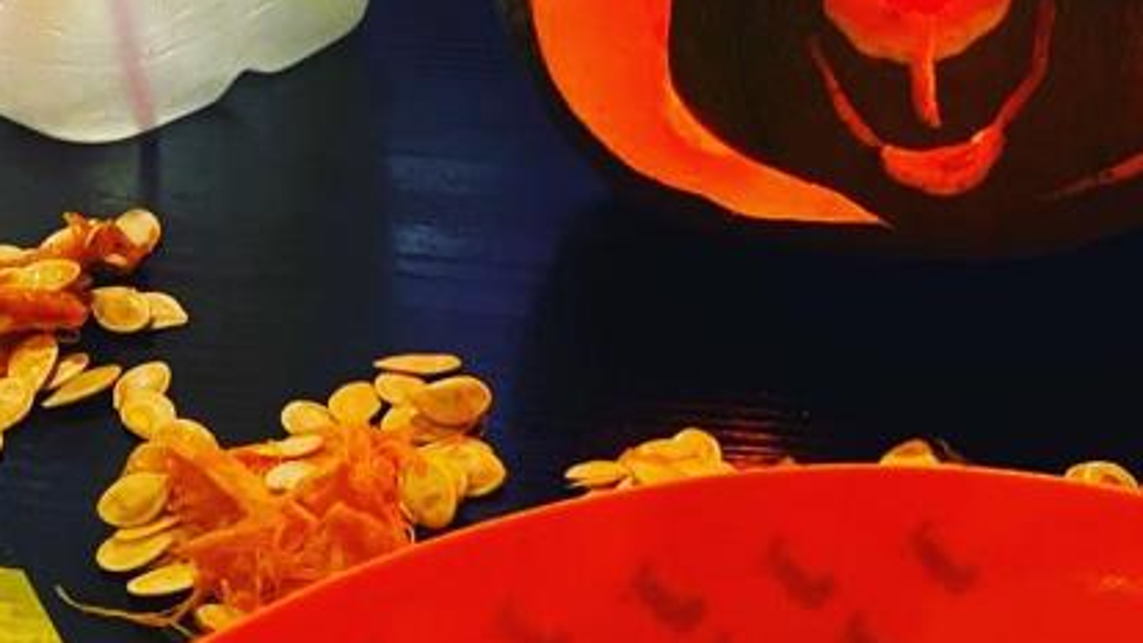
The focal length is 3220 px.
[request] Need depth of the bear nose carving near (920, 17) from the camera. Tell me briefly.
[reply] The estimated depth of the bear nose carving near (920, 17) from the camera is 883 mm.
